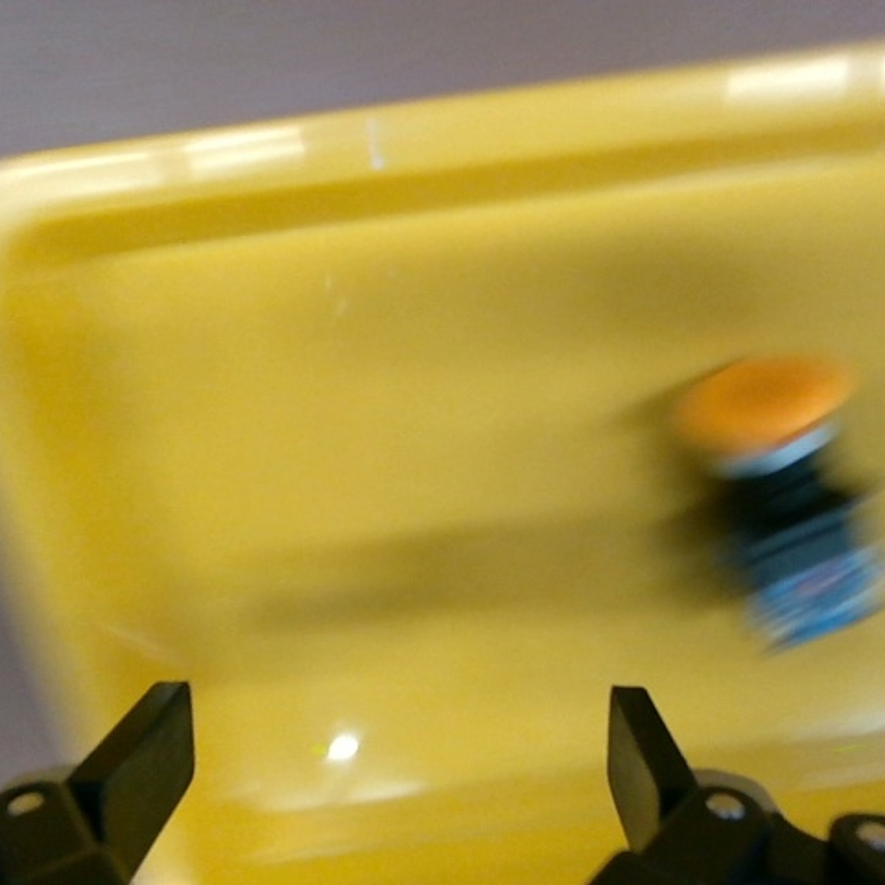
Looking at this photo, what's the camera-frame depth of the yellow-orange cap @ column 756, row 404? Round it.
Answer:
19 centimeters
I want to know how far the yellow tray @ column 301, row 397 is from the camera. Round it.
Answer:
20 centimeters
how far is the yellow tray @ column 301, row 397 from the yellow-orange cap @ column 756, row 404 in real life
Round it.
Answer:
12 centimeters
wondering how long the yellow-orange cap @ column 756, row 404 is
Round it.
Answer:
5 centimeters
